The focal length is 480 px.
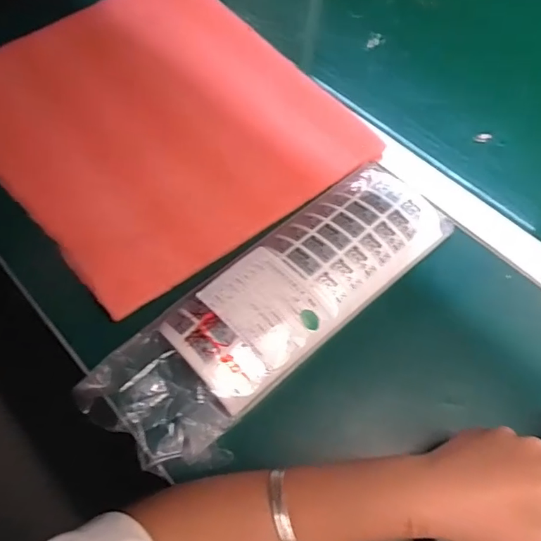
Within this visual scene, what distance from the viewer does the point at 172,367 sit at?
1.208 feet

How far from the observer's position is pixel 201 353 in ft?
1.234

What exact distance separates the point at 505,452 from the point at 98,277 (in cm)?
34.4

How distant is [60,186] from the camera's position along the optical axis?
0.467 metres

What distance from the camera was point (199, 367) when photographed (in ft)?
1.213

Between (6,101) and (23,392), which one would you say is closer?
(6,101)

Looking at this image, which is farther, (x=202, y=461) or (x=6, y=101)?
(x=6, y=101)

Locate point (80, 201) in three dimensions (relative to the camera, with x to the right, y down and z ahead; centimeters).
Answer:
(-18.5, -6.7, 46.5)

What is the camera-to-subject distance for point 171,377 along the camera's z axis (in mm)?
365

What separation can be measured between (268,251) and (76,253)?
178 millimetres

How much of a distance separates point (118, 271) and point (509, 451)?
339 mm

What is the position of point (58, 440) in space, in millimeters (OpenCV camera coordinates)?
(-625, 501, 1409)

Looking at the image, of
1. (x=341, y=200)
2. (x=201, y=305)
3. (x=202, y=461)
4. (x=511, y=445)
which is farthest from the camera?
(x=341, y=200)

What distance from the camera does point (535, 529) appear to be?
0.282 meters

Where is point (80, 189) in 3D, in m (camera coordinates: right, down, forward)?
(-0.188, -0.080, 0.473)

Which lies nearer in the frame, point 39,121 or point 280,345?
point 280,345

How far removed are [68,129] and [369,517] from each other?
45.4cm

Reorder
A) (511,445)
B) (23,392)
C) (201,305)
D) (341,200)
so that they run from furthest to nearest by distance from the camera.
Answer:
(23,392) → (341,200) → (201,305) → (511,445)

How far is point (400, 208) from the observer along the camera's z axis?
44.5 cm

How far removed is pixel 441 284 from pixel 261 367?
0.181 metres

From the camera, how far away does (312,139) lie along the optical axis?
52.9 centimetres

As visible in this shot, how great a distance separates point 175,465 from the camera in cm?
37.0

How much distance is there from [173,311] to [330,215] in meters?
0.169
